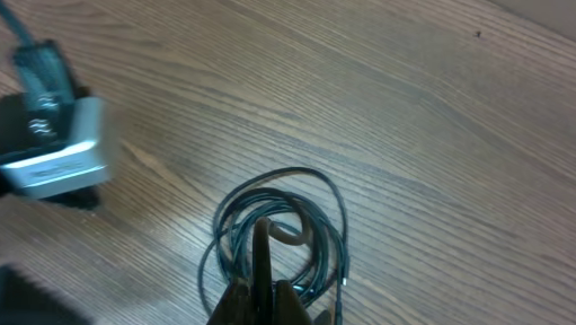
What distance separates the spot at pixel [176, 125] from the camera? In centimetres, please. 40.3 centimetres.
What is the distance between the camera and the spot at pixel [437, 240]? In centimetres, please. Depth: 39.2 centimetres.
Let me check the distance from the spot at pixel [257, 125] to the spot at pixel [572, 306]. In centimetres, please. Around 37.6 centimetres, point to point.
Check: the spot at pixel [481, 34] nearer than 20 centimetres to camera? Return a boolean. false
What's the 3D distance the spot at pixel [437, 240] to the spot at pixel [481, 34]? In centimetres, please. Estimated: 26.0 centimetres.
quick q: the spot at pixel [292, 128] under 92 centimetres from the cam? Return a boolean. true
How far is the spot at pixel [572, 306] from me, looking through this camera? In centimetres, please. Roughly 38.4 centimetres.
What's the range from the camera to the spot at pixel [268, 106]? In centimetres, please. Around 41.5 centimetres.
